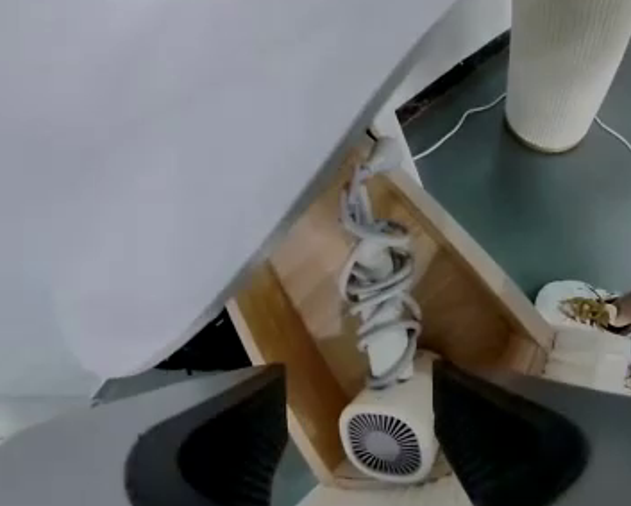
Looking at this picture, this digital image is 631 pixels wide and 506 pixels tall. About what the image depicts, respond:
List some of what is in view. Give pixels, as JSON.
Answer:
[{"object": "broad curved white counter", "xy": [154, 45]}, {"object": "open light wooden drawer", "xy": [299, 313]}]

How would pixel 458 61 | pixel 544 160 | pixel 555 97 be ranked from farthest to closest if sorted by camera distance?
pixel 458 61
pixel 544 160
pixel 555 97

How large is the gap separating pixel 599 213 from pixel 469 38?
82.9cm

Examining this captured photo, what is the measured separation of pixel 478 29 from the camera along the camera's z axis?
2.433ft

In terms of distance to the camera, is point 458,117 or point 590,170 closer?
point 590,170

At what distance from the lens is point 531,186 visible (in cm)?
64.8

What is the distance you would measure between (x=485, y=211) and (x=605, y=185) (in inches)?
16.46

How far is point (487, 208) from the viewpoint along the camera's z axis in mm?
706

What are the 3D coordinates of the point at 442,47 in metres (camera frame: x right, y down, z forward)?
(0.453, -0.782, 0.777)

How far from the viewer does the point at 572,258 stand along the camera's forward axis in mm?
545

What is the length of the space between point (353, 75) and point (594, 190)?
3.071 ft

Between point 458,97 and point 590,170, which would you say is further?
point 458,97

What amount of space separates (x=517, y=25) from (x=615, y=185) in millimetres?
578

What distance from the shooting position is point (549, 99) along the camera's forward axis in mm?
492

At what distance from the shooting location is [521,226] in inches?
25.31

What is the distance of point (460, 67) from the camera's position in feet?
2.778

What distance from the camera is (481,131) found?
0.779 metres

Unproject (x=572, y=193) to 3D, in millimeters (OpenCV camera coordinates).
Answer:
(768, -170, 576)
